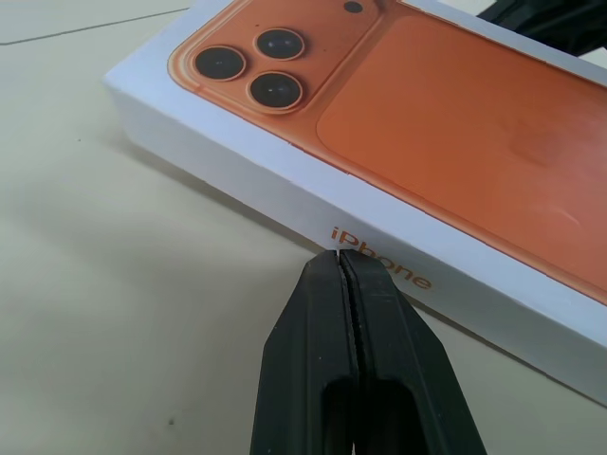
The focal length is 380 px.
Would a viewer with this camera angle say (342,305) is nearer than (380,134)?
Yes

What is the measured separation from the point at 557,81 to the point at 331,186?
0.277ft

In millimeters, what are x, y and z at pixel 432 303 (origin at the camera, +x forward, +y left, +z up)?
(98, -33, -20)

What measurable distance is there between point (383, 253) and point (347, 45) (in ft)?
0.21

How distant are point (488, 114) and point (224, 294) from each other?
0.296 feet

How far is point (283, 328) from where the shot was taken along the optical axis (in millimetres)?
66

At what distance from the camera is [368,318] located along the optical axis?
6.4 centimetres

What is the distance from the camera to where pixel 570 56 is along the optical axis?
11.9 centimetres

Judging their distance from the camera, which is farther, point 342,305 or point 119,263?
point 119,263

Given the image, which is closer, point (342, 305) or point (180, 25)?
point (342, 305)

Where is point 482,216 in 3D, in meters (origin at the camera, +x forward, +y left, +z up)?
(0.087, -0.042, 0.003)

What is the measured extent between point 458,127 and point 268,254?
65 mm

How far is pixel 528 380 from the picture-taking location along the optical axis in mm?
106

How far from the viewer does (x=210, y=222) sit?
122 millimetres

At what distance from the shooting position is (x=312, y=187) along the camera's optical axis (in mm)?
85

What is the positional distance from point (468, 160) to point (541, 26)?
3.53 inches

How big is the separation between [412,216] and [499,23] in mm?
110

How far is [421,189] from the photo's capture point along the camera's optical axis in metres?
0.09

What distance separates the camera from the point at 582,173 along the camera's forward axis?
9.8cm

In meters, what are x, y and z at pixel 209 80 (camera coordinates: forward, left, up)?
(0.097, 0.025, 0.039)

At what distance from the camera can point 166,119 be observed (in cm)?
9.2
